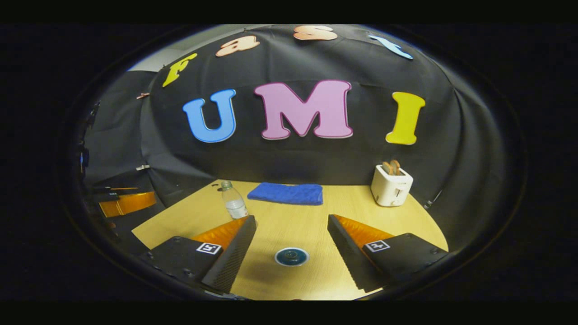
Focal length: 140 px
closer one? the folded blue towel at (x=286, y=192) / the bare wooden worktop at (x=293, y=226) the bare wooden worktop
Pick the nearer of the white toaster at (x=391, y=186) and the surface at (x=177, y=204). the white toaster at (x=391, y=186)
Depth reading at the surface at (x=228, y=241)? roughly 8.5 centimeters
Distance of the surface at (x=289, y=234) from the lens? roughly 42.2 centimeters
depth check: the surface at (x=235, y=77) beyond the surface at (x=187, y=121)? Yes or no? no
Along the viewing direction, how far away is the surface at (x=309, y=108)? roughly 43.9 centimeters
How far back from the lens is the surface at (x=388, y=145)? roughly 47.9 centimeters
